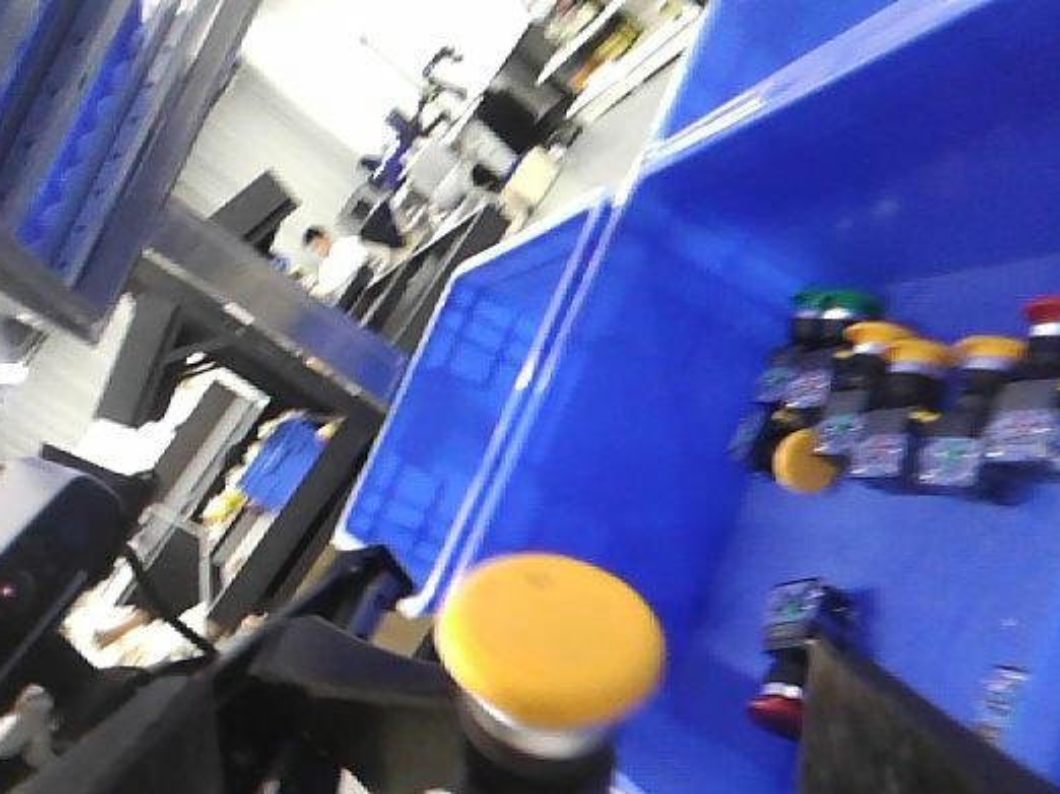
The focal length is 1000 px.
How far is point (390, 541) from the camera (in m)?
1.07
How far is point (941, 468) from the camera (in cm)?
47.5
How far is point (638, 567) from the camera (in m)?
0.64
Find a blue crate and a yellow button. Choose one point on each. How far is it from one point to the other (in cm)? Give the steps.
Blue crate: at (506, 299), depth: about 105.6 cm
Yellow button: at (547, 638), depth: about 16.7 cm
Difference across the image: about 20.4 cm
Depth difference = 105.6 - 16.7 = 88.9 cm
Distance = sqrt(difference across the image^2 + depth difference^2) = sqrt(20.4^2 + 88.9^2) = 91.2 cm
